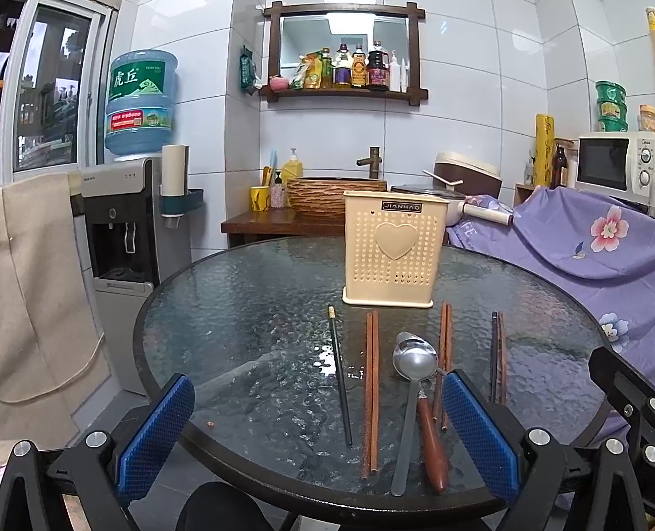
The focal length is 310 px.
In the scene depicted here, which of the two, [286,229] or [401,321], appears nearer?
[401,321]

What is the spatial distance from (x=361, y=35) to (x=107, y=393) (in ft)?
6.565

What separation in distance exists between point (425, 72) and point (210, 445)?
1590 mm

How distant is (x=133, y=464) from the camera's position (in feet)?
0.188

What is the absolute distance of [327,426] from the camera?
0.223 meters

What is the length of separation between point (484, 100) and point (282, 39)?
1.036 m

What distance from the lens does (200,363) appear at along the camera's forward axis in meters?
0.295

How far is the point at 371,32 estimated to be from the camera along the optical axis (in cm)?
119.4

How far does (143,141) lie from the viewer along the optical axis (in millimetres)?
866

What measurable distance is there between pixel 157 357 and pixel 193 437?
0.447ft

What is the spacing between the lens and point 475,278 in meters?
0.569

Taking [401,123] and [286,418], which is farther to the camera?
[401,123]

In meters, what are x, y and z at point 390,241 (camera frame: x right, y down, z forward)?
(0.084, -0.033, 0.409)

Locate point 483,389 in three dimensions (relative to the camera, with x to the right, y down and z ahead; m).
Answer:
(0.155, 0.120, 0.261)

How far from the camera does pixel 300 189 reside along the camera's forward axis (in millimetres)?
1072

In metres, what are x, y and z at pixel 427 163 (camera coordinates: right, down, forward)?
(0.475, -0.489, 1.370)

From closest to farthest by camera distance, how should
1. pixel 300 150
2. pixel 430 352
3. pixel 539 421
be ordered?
pixel 539 421
pixel 430 352
pixel 300 150

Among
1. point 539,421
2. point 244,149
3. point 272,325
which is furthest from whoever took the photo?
point 244,149

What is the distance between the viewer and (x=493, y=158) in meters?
1.319

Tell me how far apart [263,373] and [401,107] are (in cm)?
139.1

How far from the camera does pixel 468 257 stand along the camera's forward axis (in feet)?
2.363

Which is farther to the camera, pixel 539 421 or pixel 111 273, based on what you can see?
pixel 111 273

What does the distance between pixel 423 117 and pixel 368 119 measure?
264 mm
